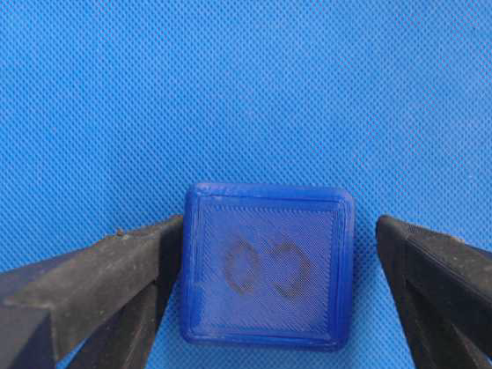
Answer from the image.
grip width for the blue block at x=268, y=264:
0.043 metres.
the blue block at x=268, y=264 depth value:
0.142 metres.
